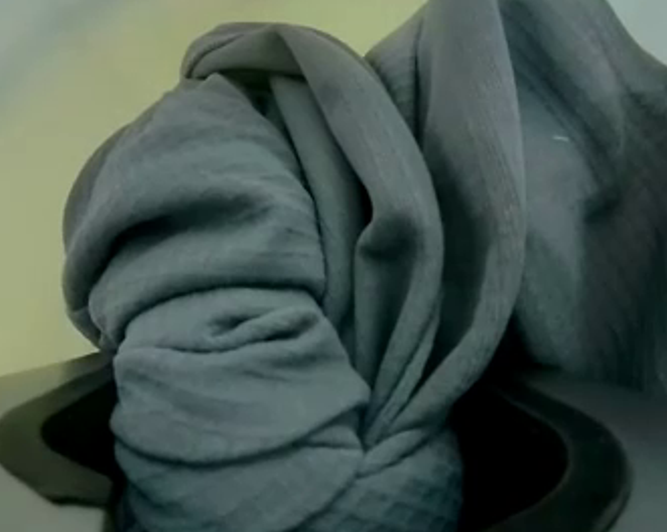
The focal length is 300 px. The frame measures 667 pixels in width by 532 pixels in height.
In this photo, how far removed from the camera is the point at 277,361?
70 mm

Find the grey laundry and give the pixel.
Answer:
(305, 271)

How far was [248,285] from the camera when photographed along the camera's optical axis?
0.076 meters

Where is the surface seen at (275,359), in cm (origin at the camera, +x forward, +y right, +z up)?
(7.0, -1.3, -2.2)

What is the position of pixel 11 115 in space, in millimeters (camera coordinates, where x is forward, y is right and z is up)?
(143, -256, 109)

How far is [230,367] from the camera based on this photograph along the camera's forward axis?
66mm

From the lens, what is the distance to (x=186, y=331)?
68 millimetres

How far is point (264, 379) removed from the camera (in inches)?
2.70

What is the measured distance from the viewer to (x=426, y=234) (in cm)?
8.2

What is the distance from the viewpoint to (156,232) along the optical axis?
0.252 ft

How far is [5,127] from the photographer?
14.2 cm
